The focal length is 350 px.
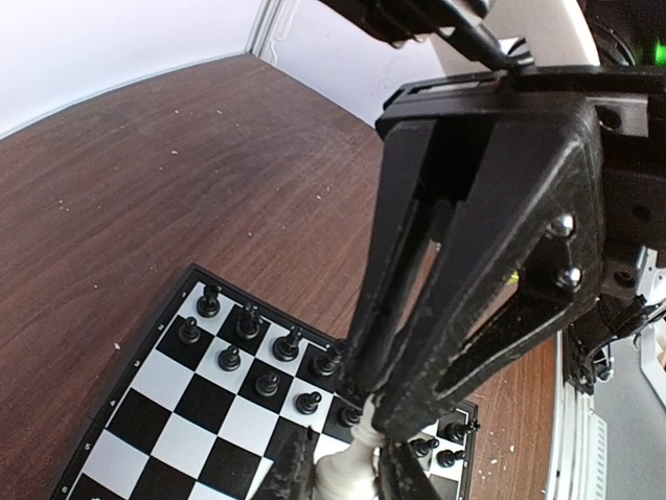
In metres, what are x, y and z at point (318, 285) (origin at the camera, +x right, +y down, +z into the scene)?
(-0.013, 0.032, 0.323)

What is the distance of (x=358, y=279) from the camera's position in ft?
1.138

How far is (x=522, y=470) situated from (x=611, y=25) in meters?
0.372

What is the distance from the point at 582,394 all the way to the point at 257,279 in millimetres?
456

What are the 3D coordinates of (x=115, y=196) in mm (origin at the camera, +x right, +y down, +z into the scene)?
(-205, -52, 288)

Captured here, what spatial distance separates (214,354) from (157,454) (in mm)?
80

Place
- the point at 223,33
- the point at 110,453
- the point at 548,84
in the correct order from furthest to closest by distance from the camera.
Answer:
the point at 223,33 > the point at 110,453 > the point at 548,84

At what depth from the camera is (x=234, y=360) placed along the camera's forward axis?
219 mm

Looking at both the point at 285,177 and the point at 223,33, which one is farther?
the point at 223,33

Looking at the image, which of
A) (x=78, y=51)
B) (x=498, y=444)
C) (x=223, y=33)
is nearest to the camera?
(x=498, y=444)

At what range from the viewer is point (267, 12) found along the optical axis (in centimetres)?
58.2

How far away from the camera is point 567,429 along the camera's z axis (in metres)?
0.329

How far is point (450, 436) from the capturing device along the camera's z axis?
0.251 metres

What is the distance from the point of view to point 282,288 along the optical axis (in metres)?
0.305

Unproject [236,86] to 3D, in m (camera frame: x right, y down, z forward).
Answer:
(-0.151, -0.255, 0.496)

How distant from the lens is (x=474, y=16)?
56 mm

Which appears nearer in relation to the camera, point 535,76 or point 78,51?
point 535,76

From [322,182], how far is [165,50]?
33.7 centimetres

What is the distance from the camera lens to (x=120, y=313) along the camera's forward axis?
228 mm

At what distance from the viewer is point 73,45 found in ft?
0.979

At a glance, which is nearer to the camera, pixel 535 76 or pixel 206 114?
pixel 535 76

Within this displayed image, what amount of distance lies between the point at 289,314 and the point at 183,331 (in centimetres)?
9.7

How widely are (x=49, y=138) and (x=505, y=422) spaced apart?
0.577 metres
